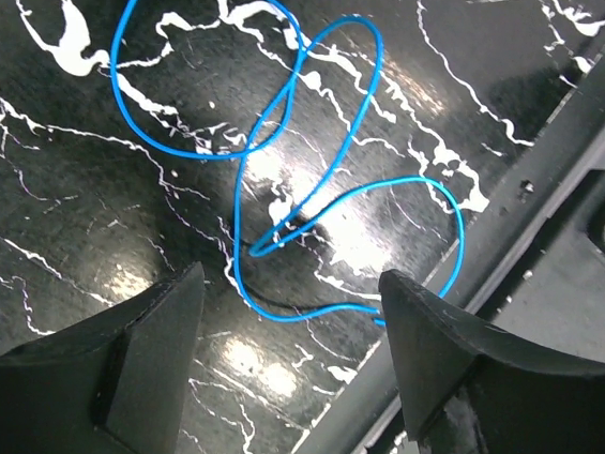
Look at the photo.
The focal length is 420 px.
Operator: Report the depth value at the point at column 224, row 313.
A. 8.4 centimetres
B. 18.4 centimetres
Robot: B
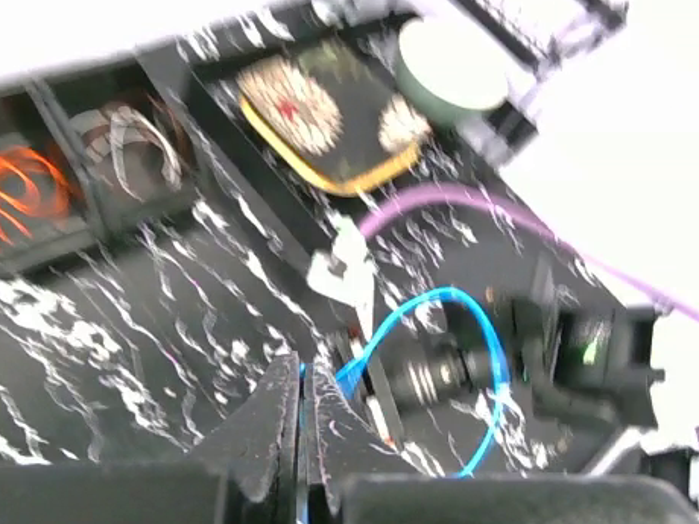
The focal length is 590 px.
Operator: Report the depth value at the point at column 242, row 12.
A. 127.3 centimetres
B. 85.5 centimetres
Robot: B
